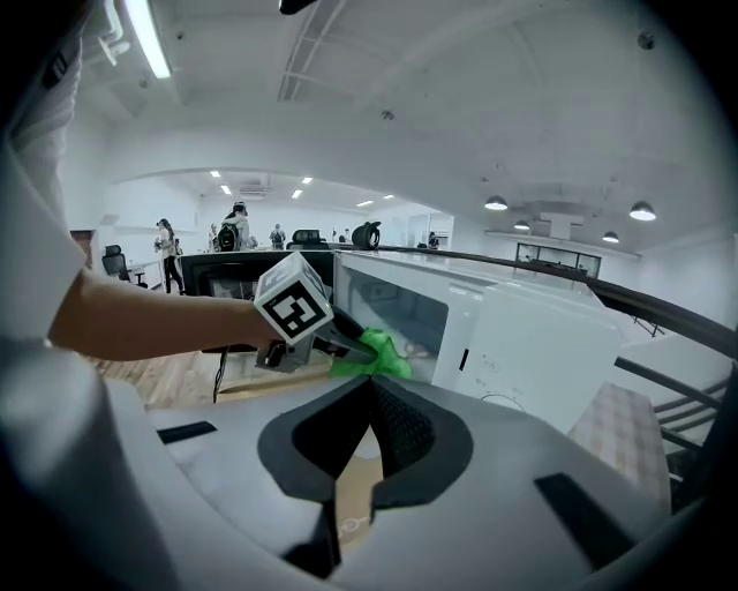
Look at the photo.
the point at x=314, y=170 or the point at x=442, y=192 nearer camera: the point at x=314, y=170
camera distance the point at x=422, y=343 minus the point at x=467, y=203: -4.3 metres
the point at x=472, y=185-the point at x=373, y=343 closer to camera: the point at x=373, y=343
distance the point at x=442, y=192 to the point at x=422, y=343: 5.0 metres
